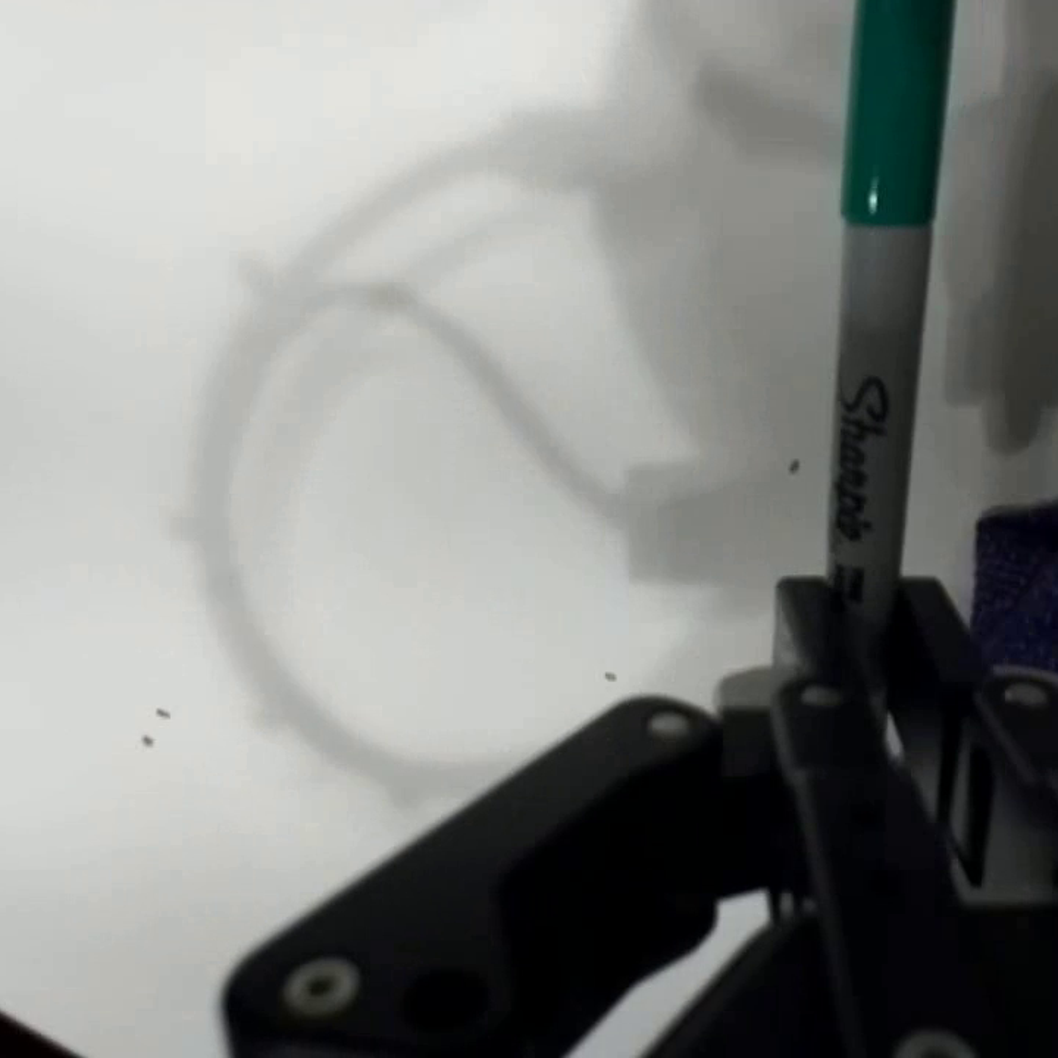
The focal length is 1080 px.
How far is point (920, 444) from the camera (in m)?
0.24
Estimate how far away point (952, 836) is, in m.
0.14
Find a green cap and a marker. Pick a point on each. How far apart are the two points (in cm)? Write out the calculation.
Green cap: pixel (898, 109), depth ≈ 13.8 cm
Marker: pixel (880, 354), depth ≈ 14.8 cm
Offset across the image ≈ 3.0 cm
Depth offset = 14.8 − 13.8 = 1.0 cm
Distance = √(offset across the image² + depth offset²) = √(3.0² + 1.0²) = 3.2 cm
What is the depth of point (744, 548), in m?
0.25
